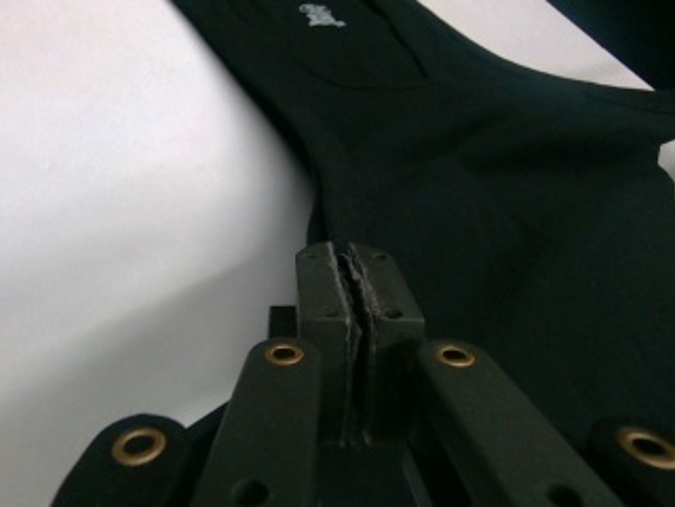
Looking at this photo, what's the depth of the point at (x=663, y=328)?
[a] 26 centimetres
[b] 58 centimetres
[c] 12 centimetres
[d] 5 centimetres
a
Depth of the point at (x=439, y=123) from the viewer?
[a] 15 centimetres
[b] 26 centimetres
b
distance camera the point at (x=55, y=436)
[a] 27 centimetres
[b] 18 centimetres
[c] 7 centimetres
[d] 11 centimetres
d
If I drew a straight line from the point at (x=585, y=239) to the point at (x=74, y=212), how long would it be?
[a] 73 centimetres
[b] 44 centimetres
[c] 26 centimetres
c
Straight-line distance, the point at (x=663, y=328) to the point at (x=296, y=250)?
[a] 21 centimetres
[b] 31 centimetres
a
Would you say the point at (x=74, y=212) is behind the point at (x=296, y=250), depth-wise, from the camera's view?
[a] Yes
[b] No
b
